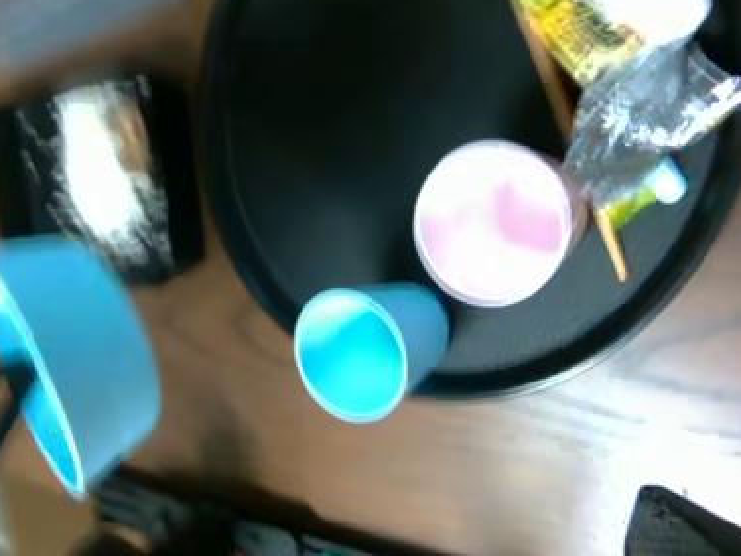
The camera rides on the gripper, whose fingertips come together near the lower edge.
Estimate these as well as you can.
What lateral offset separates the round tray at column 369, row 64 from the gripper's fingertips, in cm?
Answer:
Looks like 4.1 cm right.
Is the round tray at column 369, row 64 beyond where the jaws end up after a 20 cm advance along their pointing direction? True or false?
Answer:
true
